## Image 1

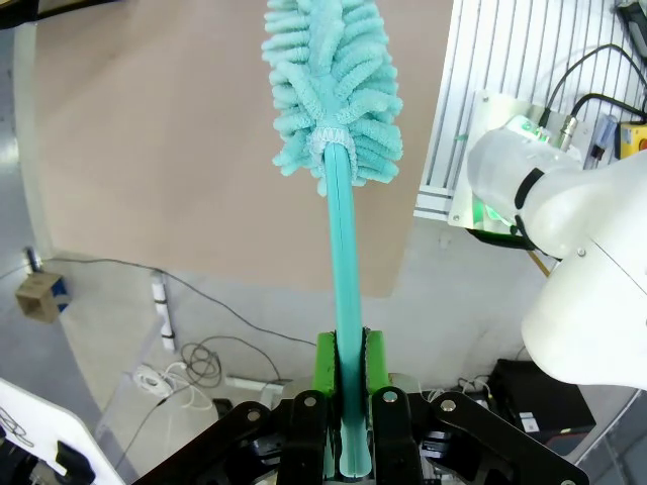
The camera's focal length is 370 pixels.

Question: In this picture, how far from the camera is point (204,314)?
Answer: 1.68 meters.

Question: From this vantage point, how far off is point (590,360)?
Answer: 0.27 meters.

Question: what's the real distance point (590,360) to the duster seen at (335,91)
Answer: 0.32 meters.

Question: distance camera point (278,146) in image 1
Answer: 0.44 meters.

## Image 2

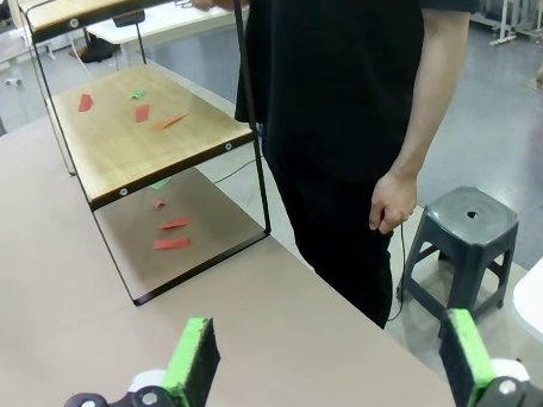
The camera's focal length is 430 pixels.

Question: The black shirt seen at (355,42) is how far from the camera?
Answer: 0.51 meters.

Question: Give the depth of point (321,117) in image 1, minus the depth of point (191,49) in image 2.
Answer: -4.10 meters.

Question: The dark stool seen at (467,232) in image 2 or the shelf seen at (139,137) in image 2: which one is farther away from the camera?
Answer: The dark stool.

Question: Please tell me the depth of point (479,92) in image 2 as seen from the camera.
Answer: 2.81 meters.

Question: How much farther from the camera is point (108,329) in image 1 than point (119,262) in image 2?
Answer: 1.25 meters.

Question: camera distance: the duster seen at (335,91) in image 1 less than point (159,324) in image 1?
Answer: Yes.

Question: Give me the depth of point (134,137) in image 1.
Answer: 0.44 meters.

